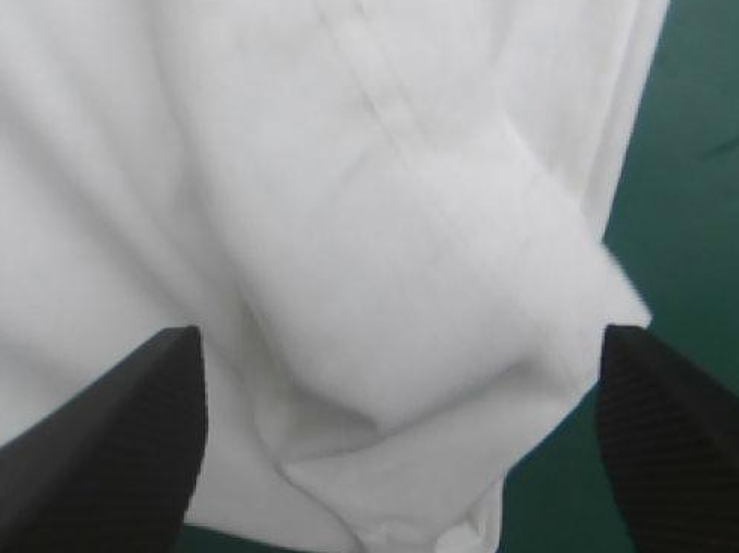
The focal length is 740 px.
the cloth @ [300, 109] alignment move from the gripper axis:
1.5 centimeters to the left, 4.3 centimeters up
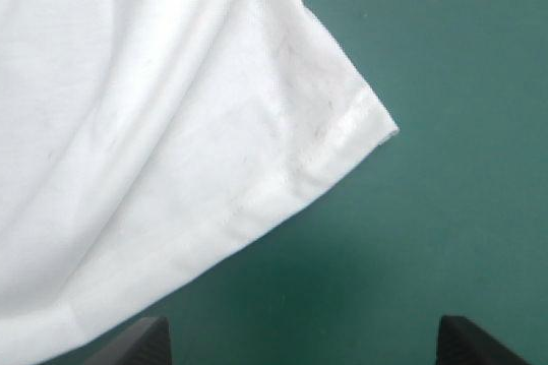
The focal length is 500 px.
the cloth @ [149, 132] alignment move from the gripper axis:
6.4 centimeters to the left, 3.2 centimeters up
